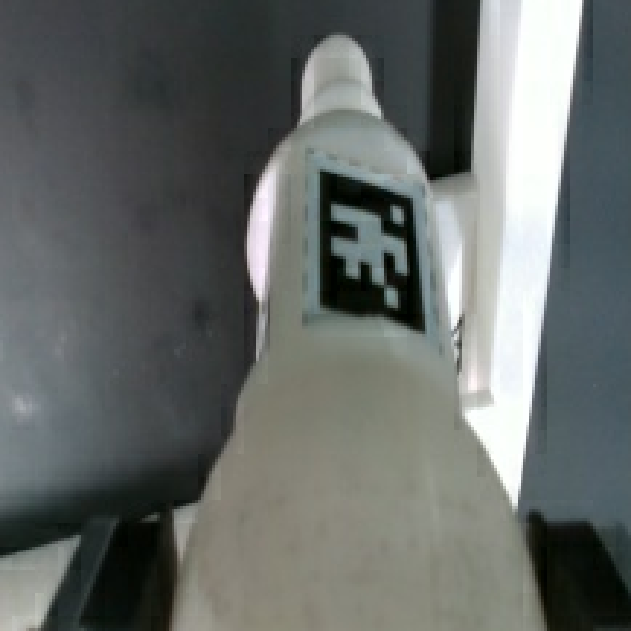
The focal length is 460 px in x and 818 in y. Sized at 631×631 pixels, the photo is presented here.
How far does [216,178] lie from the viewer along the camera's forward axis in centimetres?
18.3

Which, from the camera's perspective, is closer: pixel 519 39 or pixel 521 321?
pixel 519 39

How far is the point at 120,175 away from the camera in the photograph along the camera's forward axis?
17.8 cm

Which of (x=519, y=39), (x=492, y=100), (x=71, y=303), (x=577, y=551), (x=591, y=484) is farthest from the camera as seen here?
(x=591, y=484)

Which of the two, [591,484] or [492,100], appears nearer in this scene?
[492,100]

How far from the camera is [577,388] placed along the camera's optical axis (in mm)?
245

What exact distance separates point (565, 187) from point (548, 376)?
0.06 meters

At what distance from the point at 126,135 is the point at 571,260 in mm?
198

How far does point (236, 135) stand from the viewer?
0.582 ft

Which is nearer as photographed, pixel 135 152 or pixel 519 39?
pixel 519 39

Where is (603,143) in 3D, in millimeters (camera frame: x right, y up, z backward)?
(124, 42, -198)

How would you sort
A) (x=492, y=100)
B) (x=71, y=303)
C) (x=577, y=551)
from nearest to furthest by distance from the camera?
(x=577, y=551)
(x=492, y=100)
(x=71, y=303)

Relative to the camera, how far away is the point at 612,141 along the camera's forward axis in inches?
7.78

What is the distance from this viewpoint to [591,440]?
26.0cm

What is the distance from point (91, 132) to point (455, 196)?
14.0 cm

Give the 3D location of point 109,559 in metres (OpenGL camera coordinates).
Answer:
(-0.036, -0.024, -0.080)

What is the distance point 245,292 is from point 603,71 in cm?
15.7

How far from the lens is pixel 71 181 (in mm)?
177

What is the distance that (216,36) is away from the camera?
165mm

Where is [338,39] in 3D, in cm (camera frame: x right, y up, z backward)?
(0.8, 5.6, -16.4)

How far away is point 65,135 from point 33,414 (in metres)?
0.08

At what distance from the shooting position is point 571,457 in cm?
26.4

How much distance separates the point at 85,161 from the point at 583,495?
283mm
